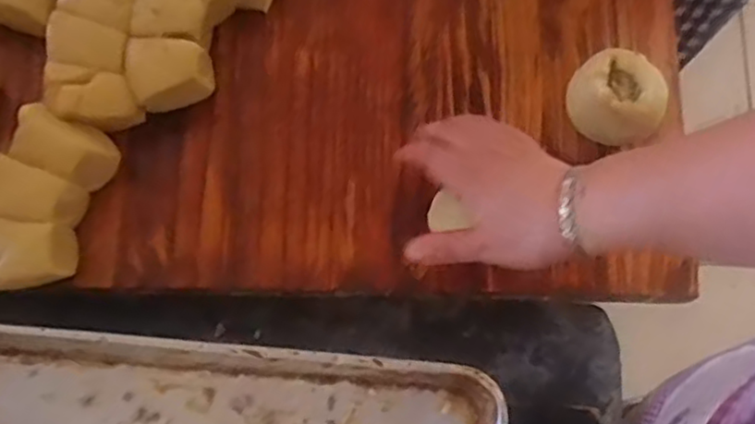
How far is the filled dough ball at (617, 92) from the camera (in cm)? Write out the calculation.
Edges: (565, 97), (669, 97)
Physical size: about 8.3 cm
Size in pixels = 669 - 565 = 104 px
Focal length: about 680 px
Distance = focal length * physical size / size in pixels = 680 * 8.3 / 104 = 54.3 cm
